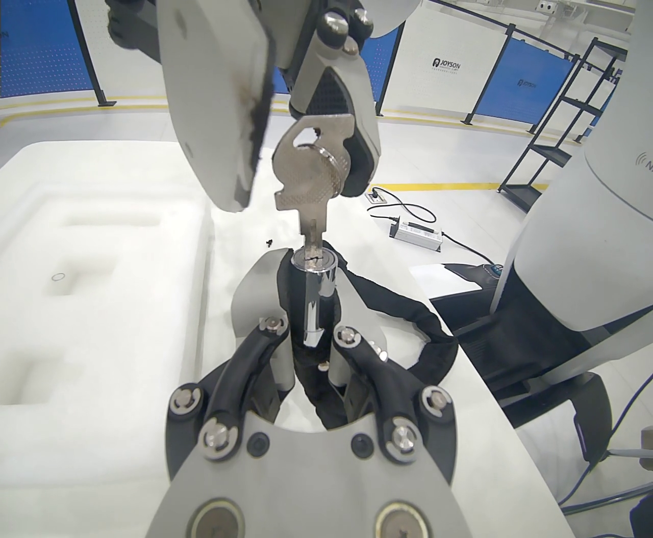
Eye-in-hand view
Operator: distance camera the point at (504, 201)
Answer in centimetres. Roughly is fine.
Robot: 202 centimetres
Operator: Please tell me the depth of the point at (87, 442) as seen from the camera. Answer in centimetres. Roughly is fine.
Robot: 13 centimetres
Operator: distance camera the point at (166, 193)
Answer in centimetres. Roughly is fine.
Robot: 30 centimetres
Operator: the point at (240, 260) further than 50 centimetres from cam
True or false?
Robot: false
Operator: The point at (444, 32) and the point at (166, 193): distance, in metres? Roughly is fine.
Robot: 3.76 metres
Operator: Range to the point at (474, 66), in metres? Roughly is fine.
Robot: 2.82 metres
